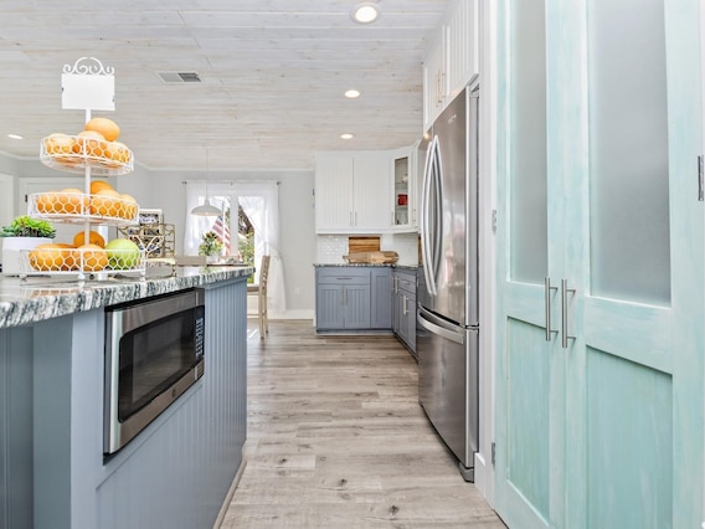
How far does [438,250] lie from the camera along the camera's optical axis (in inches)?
89.1

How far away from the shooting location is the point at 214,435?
148 cm

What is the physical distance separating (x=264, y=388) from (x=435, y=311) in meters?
1.61

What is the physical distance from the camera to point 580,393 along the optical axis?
1.18 metres

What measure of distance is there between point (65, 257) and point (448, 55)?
219 cm

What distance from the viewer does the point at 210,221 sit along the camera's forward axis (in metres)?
7.02

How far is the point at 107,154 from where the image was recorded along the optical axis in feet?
3.33

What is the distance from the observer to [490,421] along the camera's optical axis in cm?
177

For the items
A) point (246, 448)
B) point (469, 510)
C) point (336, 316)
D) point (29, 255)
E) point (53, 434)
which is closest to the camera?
point (53, 434)

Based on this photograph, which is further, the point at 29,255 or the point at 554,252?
the point at 554,252

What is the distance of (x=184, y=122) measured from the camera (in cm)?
461

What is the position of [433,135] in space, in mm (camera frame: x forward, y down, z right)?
(2365, -716, 450)

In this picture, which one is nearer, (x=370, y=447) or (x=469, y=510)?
(x=469, y=510)

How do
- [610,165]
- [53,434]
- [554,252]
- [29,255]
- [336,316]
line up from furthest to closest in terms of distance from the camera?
[336,316]
[554,252]
[610,165]
[29,255]
[53,434]

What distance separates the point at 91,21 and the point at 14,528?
116 inches

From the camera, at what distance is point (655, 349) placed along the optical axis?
93 cm

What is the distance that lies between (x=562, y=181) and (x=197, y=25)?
2490 mm

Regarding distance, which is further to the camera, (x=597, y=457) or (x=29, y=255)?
(x=597, y=457)

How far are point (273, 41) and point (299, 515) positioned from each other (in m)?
2.84

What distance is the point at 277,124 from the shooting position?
472cm

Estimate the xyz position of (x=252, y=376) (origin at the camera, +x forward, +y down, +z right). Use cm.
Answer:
(353, 95, -85)

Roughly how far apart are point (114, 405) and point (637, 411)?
3.67 ft

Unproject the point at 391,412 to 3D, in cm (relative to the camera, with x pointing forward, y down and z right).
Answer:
(274, 96, 25)
